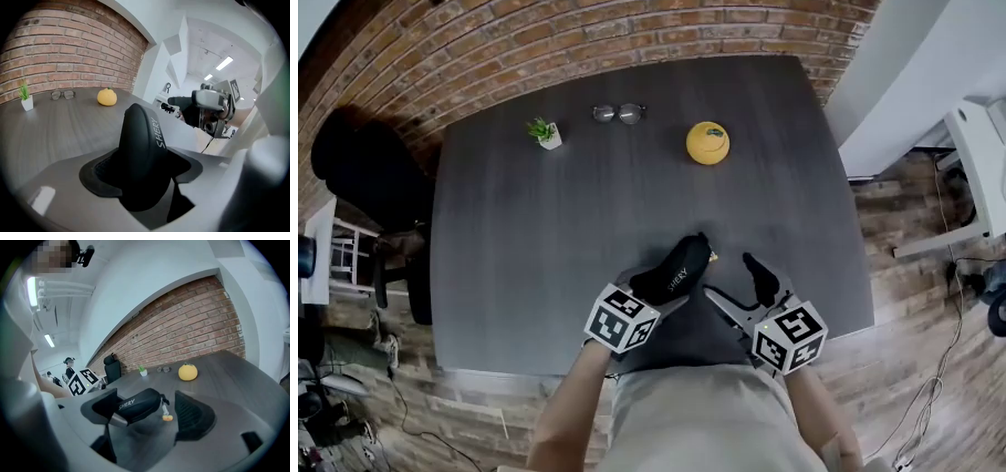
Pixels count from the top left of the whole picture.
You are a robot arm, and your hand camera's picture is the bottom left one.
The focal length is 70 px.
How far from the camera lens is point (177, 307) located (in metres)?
0.51

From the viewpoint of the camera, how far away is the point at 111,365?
1123mm

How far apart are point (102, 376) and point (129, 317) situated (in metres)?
1.82

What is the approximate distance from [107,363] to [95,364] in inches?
54.53

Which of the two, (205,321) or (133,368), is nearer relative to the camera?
(205,321)

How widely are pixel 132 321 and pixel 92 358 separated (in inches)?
88.75

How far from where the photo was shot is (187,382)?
296 mm

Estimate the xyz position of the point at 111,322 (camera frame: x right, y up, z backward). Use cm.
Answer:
(-47.4, 46.5, -83.5)

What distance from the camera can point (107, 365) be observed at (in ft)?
3.89

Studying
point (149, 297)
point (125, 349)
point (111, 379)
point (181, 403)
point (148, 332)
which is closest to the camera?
point (181, 403)

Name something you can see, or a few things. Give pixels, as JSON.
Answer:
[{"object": "case", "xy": [138, 405]}]

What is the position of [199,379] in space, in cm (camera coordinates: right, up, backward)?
(26.2, -11.2, -26.8)

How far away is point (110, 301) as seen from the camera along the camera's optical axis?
0.76m

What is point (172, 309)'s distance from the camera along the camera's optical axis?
0.54 meters

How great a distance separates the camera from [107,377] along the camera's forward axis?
3.872 feet

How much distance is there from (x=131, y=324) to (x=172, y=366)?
2.312 feet

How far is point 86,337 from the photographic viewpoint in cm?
168.7

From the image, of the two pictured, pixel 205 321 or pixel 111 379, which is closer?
pixel 205 321
